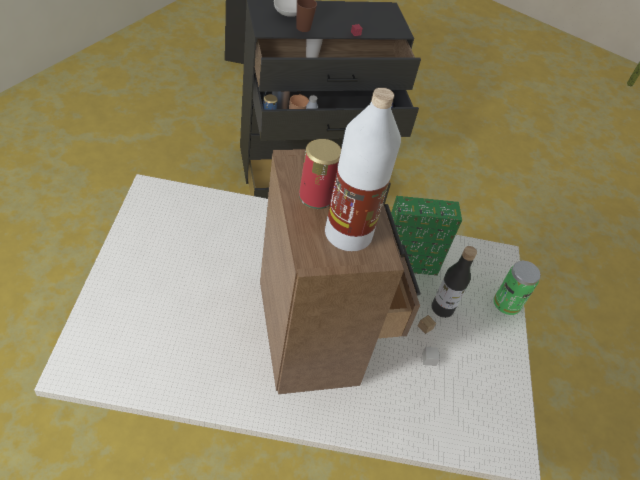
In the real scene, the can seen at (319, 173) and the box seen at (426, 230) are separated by 0.52 metres, point to point.
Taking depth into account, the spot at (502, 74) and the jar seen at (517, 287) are 2.72 metres apart.
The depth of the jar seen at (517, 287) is 1.56 metres.
